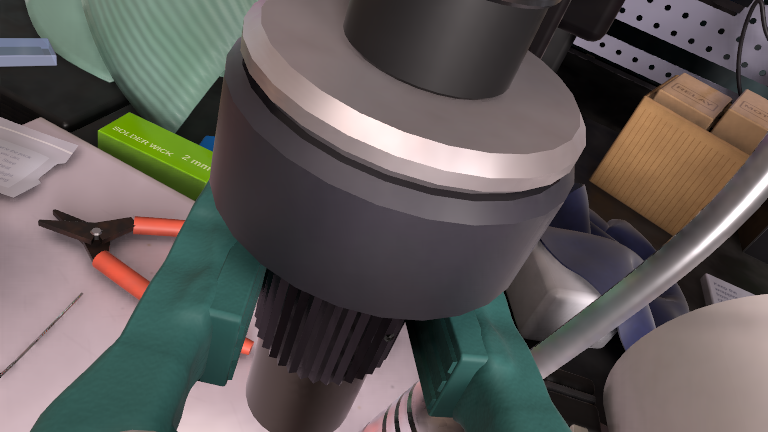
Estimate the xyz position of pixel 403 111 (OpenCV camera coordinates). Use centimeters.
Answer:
(0.2, -1.2, 6.6)

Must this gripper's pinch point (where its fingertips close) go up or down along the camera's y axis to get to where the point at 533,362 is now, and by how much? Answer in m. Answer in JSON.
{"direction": "down", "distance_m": 0.022}

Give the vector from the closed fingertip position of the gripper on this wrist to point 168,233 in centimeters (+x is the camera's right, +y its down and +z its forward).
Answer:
(-9.5, 0.6, 15.4)

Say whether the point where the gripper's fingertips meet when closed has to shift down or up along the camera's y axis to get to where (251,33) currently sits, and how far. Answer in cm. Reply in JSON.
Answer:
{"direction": "up", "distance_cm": 2.6}

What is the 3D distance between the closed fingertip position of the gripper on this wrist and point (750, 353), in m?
0.151

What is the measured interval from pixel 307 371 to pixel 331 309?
0.018 metres

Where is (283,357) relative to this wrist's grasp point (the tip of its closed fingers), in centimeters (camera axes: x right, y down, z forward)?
(-1.0, 2.4, -1.6)

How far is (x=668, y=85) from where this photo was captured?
0.457 meters

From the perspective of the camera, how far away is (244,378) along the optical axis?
23.7 cm

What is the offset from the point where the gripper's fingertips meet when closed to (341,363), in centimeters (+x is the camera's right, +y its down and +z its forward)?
(0.1, 2.4, -1.7)

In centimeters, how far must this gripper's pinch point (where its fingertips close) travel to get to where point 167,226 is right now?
18.1

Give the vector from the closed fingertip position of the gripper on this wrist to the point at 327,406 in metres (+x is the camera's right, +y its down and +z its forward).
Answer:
(-0.003, 0.036, -0.005)

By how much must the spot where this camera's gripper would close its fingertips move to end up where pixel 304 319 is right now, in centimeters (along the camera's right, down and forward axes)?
(-0.5, 1.5, -2.4)

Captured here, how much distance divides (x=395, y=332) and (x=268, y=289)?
0.025m

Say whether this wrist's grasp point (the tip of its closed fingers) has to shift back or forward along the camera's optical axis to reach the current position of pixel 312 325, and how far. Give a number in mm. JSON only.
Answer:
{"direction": "back", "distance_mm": 23}

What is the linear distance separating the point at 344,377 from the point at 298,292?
0.074 feet

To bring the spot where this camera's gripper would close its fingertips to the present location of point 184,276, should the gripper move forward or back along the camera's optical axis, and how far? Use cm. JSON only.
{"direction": "back", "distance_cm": 3.4}

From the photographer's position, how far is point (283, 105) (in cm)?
6.6

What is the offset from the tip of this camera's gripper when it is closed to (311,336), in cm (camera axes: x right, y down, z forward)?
(-0.4, 1.8, -2.2)

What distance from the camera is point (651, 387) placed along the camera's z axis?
0.681 feet
